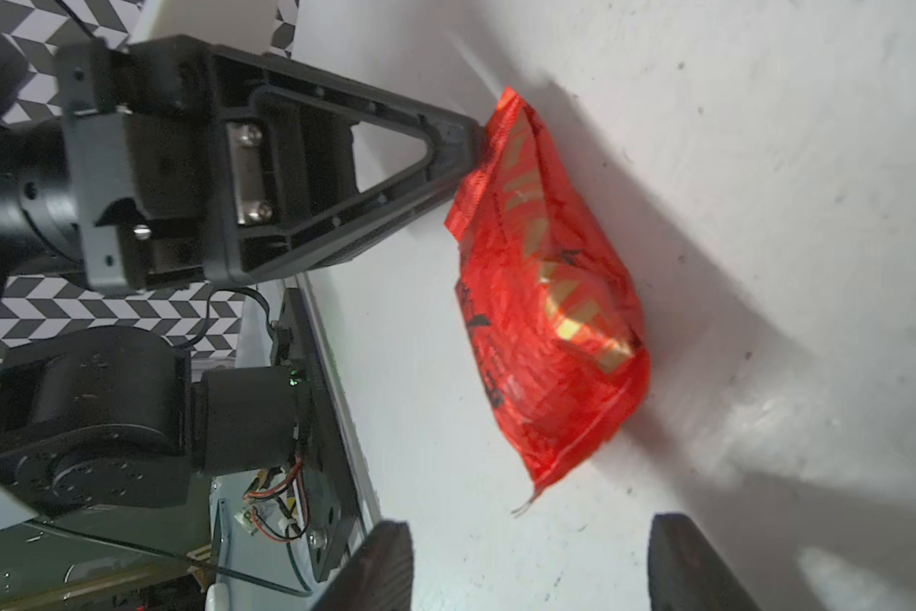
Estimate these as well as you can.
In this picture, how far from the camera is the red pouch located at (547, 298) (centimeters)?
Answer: I'd estimate 10.9 cm.
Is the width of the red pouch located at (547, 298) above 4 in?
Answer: No.
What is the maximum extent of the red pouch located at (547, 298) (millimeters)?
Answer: around 86 mm
